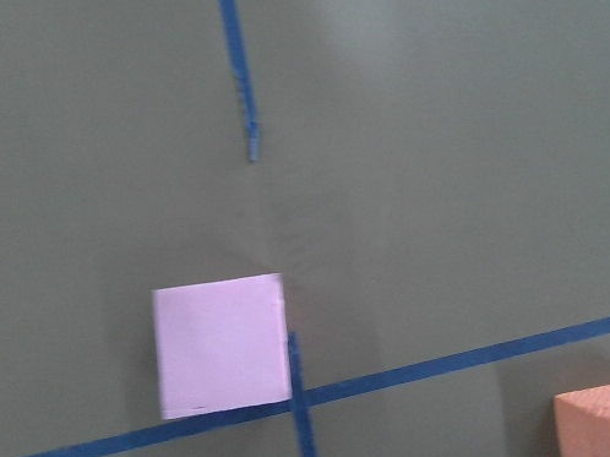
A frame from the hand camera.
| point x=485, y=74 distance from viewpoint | 13.5 inches |
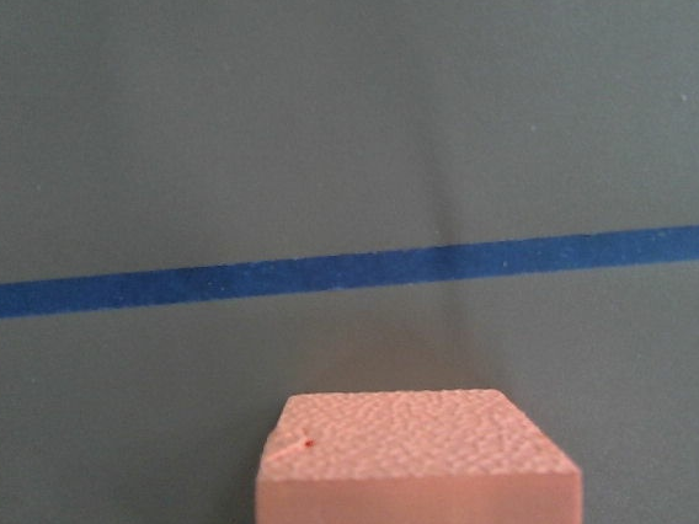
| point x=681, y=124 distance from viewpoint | 6.0 inches |
